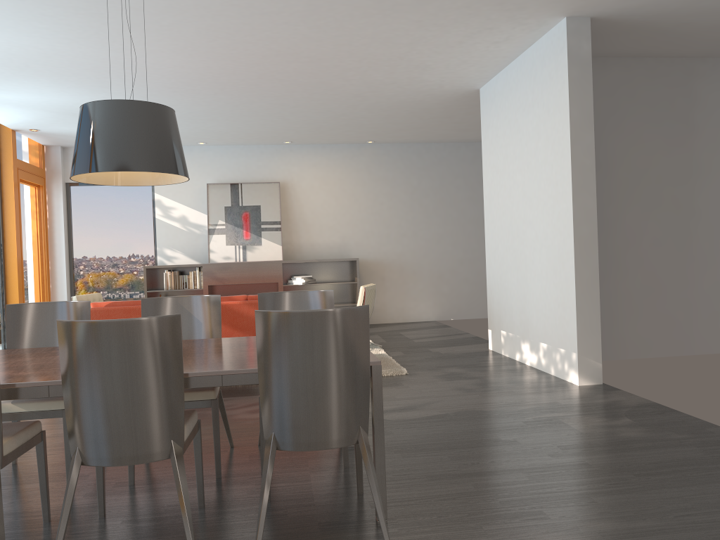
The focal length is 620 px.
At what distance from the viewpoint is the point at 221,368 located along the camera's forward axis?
269cm

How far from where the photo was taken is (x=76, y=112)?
26.1 feet

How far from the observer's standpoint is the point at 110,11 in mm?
4840

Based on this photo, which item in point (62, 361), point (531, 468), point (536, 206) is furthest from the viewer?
point (536, 206)

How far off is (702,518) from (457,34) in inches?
172

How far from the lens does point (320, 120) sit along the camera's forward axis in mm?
8912

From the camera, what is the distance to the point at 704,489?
9.75 feet

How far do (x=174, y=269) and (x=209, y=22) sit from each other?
5850 millimetres

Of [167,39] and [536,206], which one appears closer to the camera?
[167,39]

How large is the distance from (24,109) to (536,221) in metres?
6.24

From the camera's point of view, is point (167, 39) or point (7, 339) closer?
point (7, 339)

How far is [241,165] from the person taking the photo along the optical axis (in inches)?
416

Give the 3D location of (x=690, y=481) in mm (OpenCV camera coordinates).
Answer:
(1629, 1070, 3078)

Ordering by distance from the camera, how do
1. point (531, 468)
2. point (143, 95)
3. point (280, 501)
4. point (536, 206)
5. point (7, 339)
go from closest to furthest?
point (280, 501) → point (531, 468) → point (7, 339) → point (536, 206) → point (143, 95)

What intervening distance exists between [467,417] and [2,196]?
745cm

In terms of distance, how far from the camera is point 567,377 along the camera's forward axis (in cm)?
553

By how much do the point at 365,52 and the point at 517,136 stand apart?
1.78 m

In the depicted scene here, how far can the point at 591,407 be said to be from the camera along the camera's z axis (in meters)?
4.59

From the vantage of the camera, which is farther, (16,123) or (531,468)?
(16,123)

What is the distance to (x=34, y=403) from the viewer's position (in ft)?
10.7

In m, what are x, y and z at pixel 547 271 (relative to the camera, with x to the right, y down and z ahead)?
(1.76, 0.06, 5.86)

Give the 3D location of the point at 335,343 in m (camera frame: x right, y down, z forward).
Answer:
(-0.10, 0.31, 2.48)

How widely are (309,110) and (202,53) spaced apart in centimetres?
252
